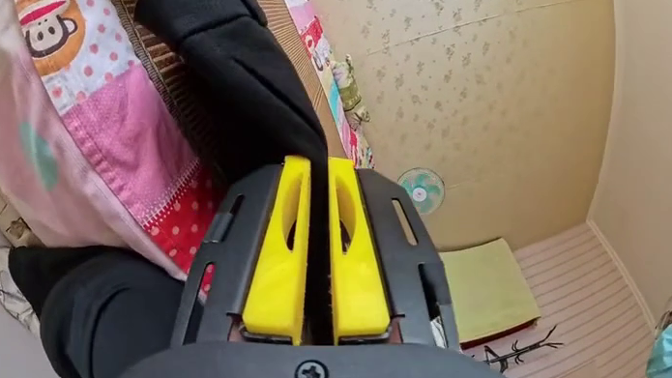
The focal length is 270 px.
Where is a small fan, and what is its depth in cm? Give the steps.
Position in the image: (424, 187)
Endpoints: (412, 169), (437, 206)
Apparent span = sqrt((437 - 412)**2 + (206 - 169)**2) = 45 px
Physical span ~ 37.3 cm
Depth = focal length * physical span / apparent span = 270 * 37.3 / 45 = 223.8 cm
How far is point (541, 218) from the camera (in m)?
2.639
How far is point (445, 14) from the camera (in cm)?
173.8
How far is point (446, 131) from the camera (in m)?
2.223
